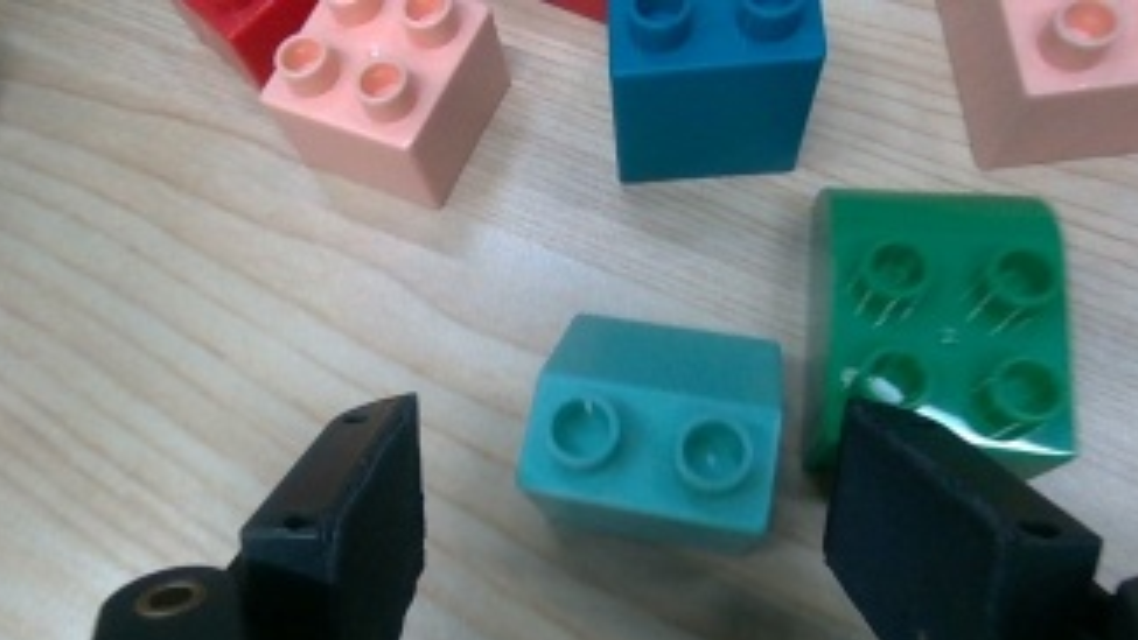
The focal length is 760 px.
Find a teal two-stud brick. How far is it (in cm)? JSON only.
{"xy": [649, 463], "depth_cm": 9.5}
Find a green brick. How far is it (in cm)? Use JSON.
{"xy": [936, 267], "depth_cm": 10.9}
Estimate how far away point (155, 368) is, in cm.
14.2
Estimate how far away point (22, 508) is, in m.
0.138
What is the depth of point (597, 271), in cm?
13.6
